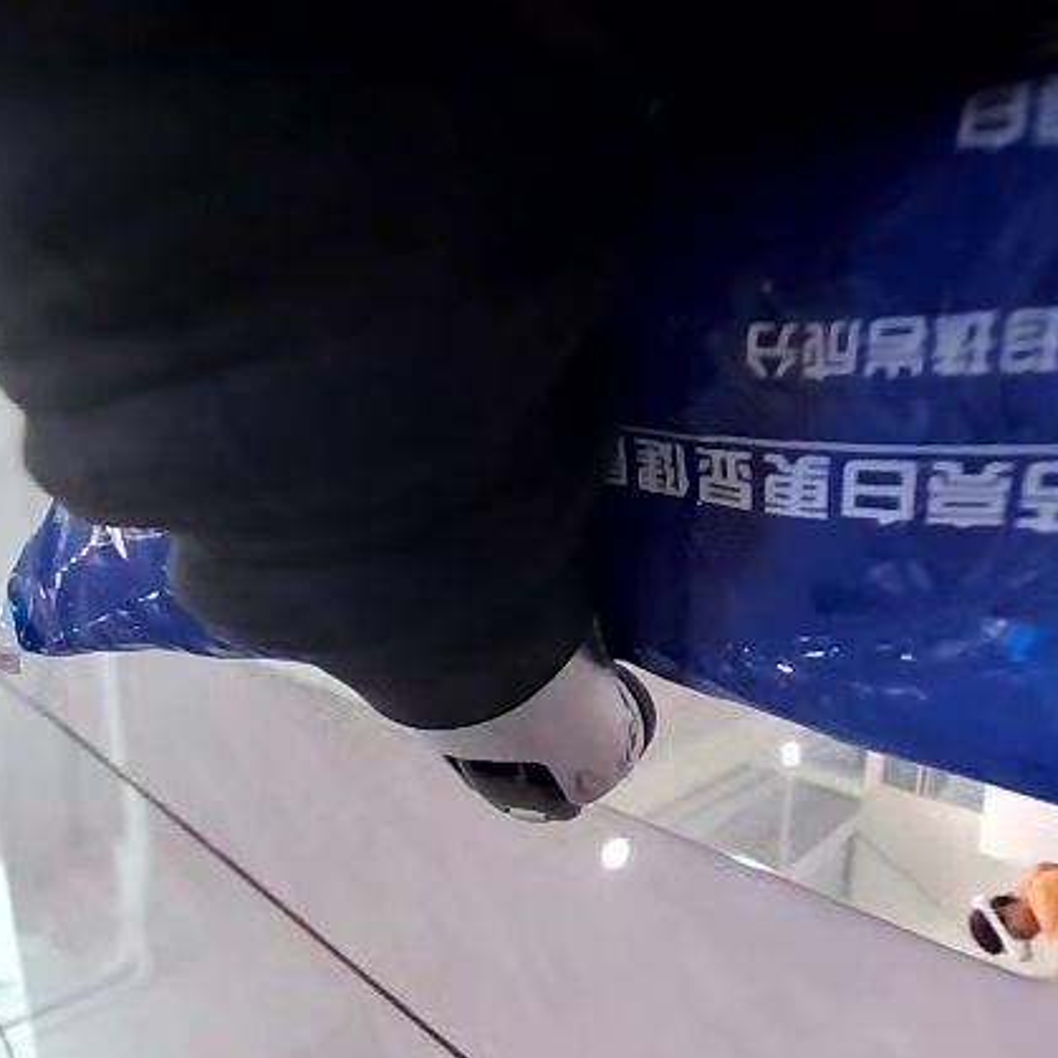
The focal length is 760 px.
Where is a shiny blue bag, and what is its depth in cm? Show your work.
Position in the image: (1006, 470)
Endpoints: (1001, 89), (1001, 784)
Apparent size = 784 - 89 = 695 px
Real size ~ 5.1 cm
Distance = focal length * real size / apparent size = 760 * 5.1 / 695 = 5.6 cm
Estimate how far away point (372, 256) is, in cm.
4.8
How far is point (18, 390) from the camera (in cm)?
5.6
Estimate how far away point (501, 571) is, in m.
0.07
